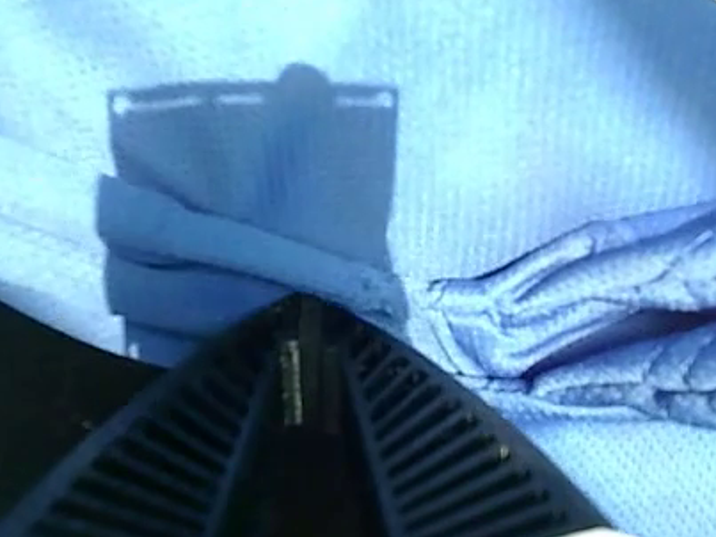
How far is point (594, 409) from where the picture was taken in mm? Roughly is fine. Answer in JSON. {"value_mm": 130}
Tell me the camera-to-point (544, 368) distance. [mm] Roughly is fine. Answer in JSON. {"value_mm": 129}
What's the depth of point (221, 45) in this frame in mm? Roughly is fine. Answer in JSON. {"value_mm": 111}
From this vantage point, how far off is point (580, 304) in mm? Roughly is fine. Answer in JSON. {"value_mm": 123}
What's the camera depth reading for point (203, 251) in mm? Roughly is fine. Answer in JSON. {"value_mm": 124}
